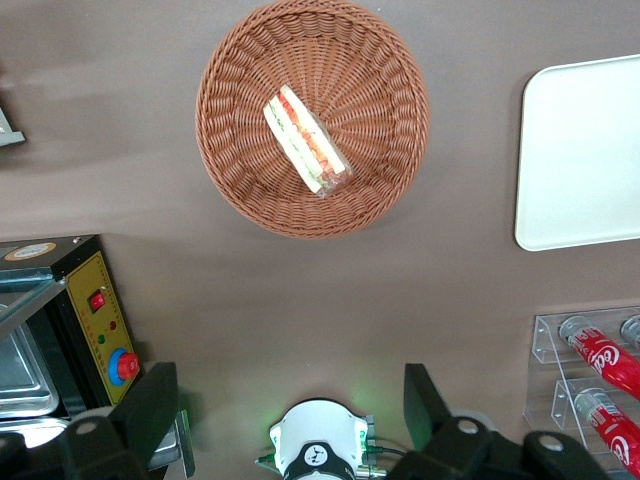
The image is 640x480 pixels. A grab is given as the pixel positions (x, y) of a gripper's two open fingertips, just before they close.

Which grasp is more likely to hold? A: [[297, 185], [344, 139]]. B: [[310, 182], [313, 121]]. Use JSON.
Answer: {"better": "A", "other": "finger_hits_object"}

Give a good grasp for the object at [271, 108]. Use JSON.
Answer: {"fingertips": [[287, 169], [337, 135]]}

